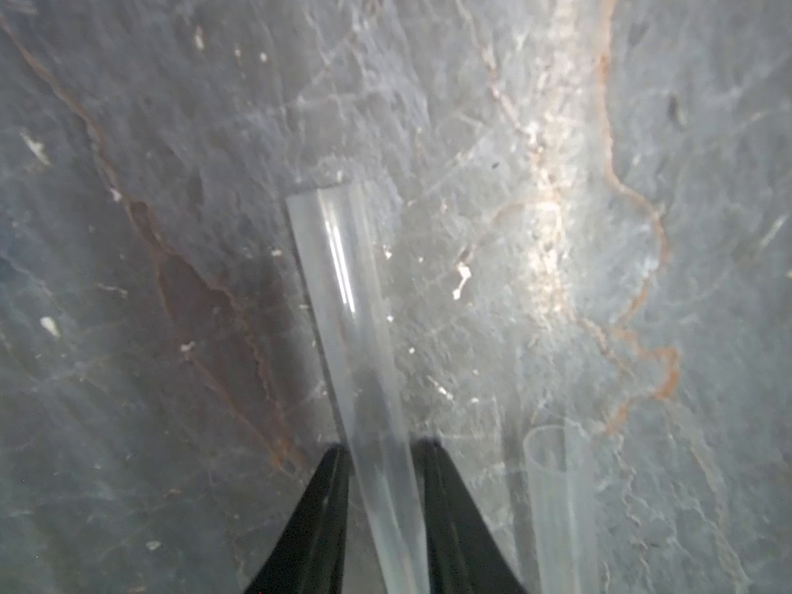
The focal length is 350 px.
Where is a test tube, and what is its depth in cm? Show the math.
Position in the image: (362, 413)
Opposite edges: (336, 400), (397, 386)
Size in pixels = sqrt((397 - 336)**2 + (400 - 386)**2) = 63 px
True size ~ 1.6 cm
Depth = focal length * true size / size in pixels = 350 * 1.6 / 63 = 8.9 cm
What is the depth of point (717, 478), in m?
0.094
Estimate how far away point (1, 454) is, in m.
0.098
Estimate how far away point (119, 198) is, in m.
0.077
